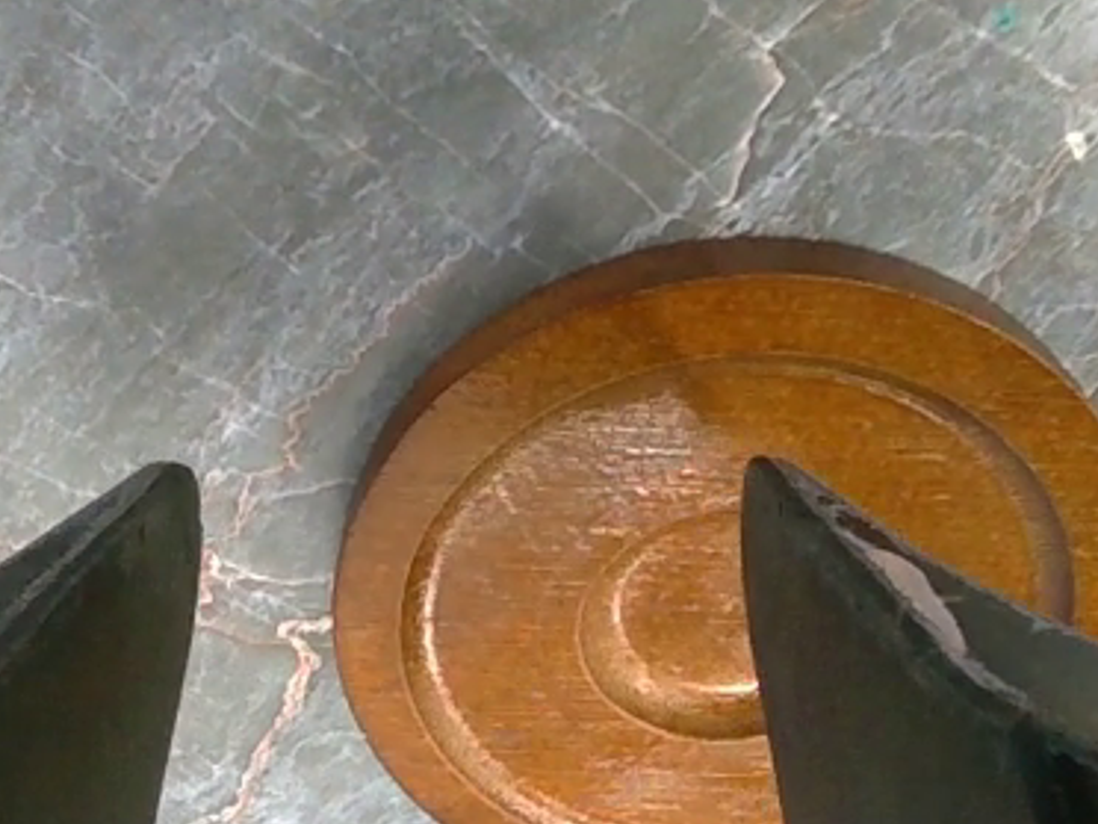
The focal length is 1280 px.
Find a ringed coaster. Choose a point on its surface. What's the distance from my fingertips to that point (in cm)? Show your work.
Where the fingertips would meet: pixel (463, 492), depth: about 14.9 cm
Ringed coaster: pixel (541, 615), depth: about 17.2 cm
Ahead = object depth - fingertip depth = 17.2 - 14.9 = 2.3 cm
Right of the fingertips: about 1.0 cm
Down from the fingertips: about 1.9 cm
Straight-line distance = sqrt(ahead^2 + right^2 + down^2) = sqrt(2.3^2 + 1.0^2 + 1.9^2) = 3.1 cm
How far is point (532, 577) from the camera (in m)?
0.169
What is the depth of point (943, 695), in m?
0.083
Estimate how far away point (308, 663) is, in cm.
19.1
